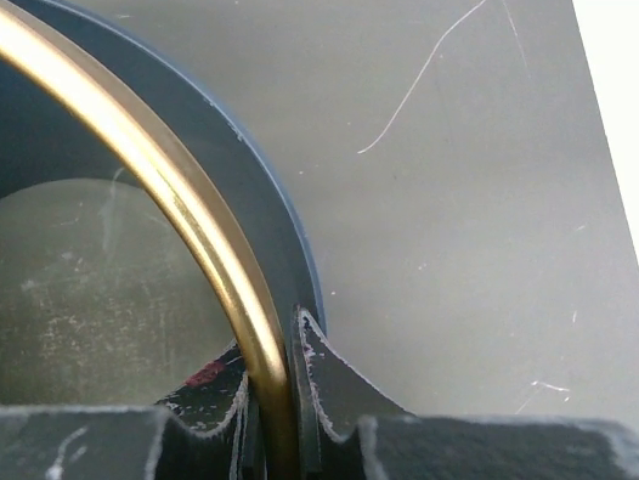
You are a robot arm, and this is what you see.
What's the camera's distance to the spot at pixel x=445, y=276?
Approximately 43.3 cm
Is it the spot at pixel x=176, y=158 or the spot at pixel x=390, y=356 that's closer to the camera?
The spot at pixel x=176, y=158
Am I right that the spot at pixel x=241, y=356 is closer to the camera than the spot at pixel x=520, y=85, or not? Return a boolean.
True
